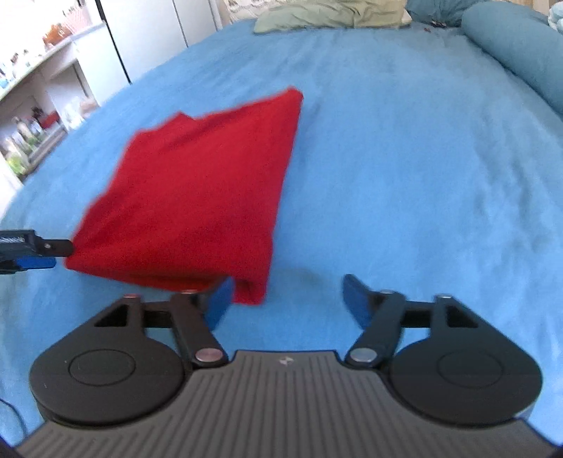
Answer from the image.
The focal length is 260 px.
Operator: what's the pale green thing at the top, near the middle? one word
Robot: Pillow
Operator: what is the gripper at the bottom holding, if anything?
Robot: Nothing, it's empty
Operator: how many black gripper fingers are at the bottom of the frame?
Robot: There are two black gripper fingers.
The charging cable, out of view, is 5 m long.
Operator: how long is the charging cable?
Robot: 5 m
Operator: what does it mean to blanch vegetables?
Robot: Boil briefly, then chill in ice water
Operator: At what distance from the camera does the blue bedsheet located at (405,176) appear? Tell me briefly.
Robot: 9.1 in.
